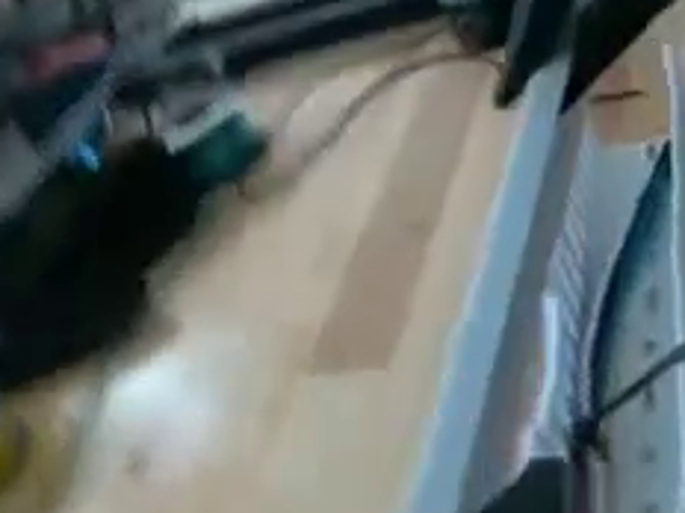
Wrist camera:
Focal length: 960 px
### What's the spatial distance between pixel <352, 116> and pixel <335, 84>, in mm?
It's about 56mm.

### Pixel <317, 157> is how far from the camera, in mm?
602mm or so.

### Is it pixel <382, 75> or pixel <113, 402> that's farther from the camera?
I'd go with pixel <382, 75>.

